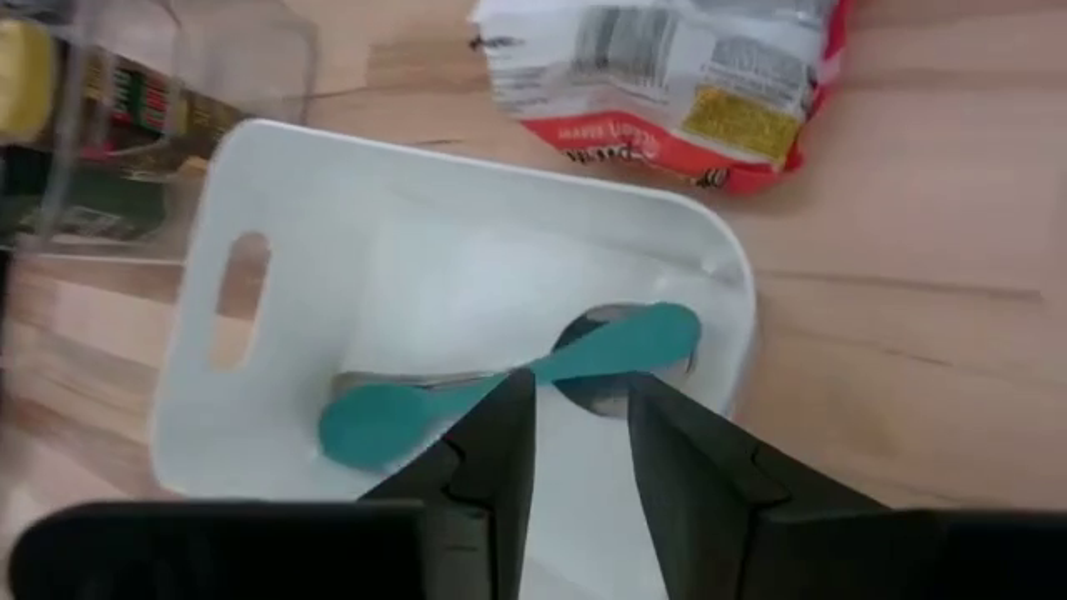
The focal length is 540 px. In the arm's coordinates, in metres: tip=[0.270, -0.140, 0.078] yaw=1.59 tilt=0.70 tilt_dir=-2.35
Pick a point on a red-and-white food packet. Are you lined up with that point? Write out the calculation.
Red-and-white food packet: pixel (669, 75)
Going straight down, the gripper lands at: (699, 384)
Offset right in the picture ≈ 0.006 m (measured in the arm's xy plane; from this camera angle, the point appears left of the landing spot)
Offset up in the picture ≈ 0.088 m
Picture right, in the arm's axes = (cos(yaw), sin(yaw)) = (cos(1.59), sin(1.59)) = (-0.019, 1.000)
Picture up, in the arm's axes = (-sin(yaw), cos(yaw)) = (-1.000, -0.019)
Move = offset right × picture right + offset up × picture up = 0.006 × (-0.019, 1.000) + 0.088 × (-1.000, -0.019) = (-0.088, 0.004) m
Target = tip + move = (0.270, -0.140) + (-0.088, 0.004) = (0.182, -0.136) m
Length of the move = √((-0.088)² + 0.004²) = 0.088 m
Lined up (within 0.02 m)? 0.088 ≥ 0.02, so no
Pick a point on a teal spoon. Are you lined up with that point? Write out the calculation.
Teal spoon: pixel (607, 349)
Going straight down, the gripper lands at: (699, 384)
Offset right in the picture ≈ -0.022 m
Offset up in the picture ≈ 0.011 m
Picture right, in the arm's axes = (cos(yaw), sin(yaw)) = (cos(1.59), sin(1.59)) = (-0.019, 1.000)
Picture up, in the arm's axes = (-sin(yaw), cos(yaw)) = (-1.000, -0.019)
Move = offset right × picture right + offset up × picture up = -0.022 × (-0.019, 1.000) + 0.011 × (-1.000, -0.019) = (-0.011, -0.022) m
Target = tip + move = (0.270, -0.140) + (-0.011, -0.022) = (0.259, -0.162) m
Length of the move = √((-0.011)² + (-0.022)²) = 0.025 m
Lined up (within 0.02 m)? 0.025 ≥ 0.02, so no
